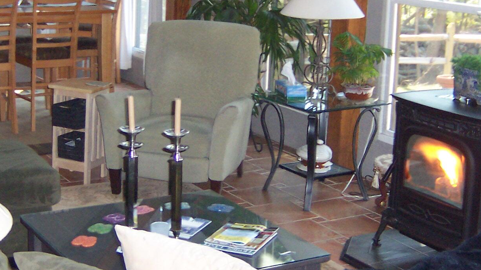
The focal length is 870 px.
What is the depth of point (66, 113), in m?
5.342
